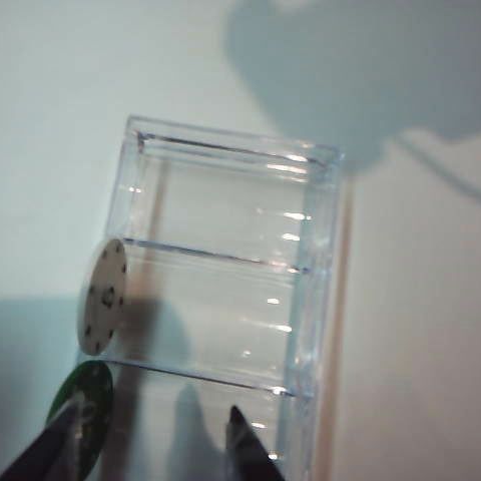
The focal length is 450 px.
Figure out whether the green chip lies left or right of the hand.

Left

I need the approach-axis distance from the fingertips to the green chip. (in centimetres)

Approximately 3.8 centimetres

